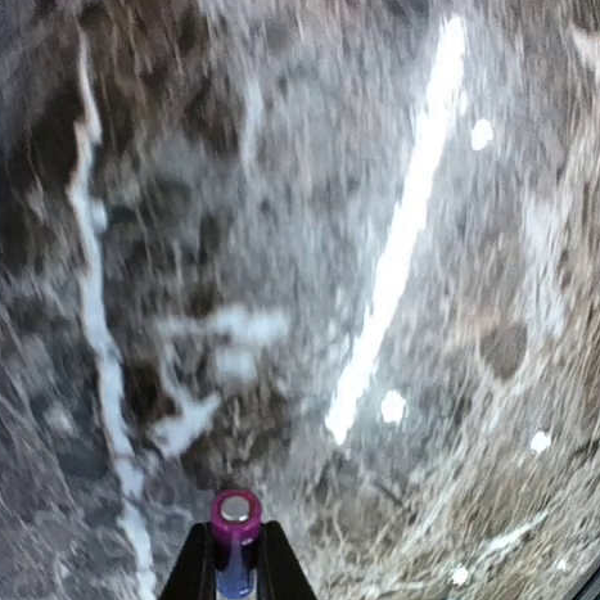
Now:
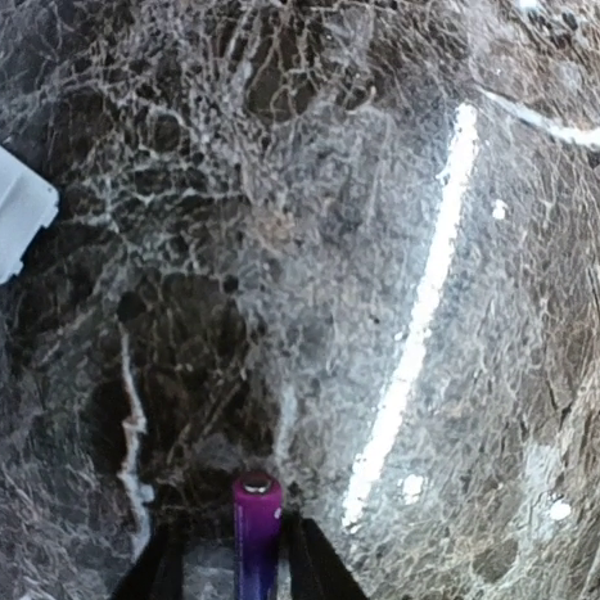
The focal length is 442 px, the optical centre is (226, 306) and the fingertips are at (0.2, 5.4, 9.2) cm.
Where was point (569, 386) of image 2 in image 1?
[560, 141]
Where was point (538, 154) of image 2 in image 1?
out of view
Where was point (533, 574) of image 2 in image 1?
[546, 383]
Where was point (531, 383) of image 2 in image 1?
[519, 125]
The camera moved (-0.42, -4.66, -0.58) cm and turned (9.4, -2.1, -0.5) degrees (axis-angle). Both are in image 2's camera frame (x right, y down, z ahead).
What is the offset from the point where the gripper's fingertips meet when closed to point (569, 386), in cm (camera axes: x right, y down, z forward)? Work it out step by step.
In image 1: (560, 141)
Lens distortion: too large to triangulate
Estimated depth ≈ 9.0 cm
Right of the camera ≈ 8.9 cm
Down from the camera ≈ 2.1 cm
Offset = (right, down, depth) - fingertips = (8.9, 2.1, 9.0) - (0.2, 5.4, 9.2) = (8.7, -3.3, -0.2) cm
Between the fingers? no
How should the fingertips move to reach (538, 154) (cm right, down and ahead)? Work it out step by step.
In image 1: out of view, so can't triangulate
Estimated depth ≈ 8.3 cm
Right of the camera ≈ 7.4 cm
Down from the camera ≈ -3.6 cm
Offset = (right, down, depth) - fingertips = (7.4, -3.6, 8.3) - (0.2, 5.4, 9.2) = (7.2, -9.0, -0.9) cm
Between the fingers? no
